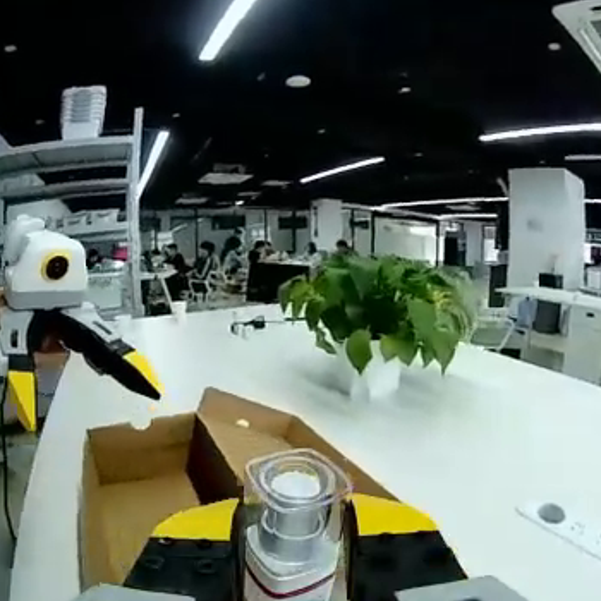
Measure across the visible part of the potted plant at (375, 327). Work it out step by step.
Actual size ≈ 33.1 cm
Edge pixels: (311, 327), (473, 327)
Apparent size = 473 - 311 = 162 px
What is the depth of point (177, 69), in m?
2.331
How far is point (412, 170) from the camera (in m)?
5.221
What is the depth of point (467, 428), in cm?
57.3
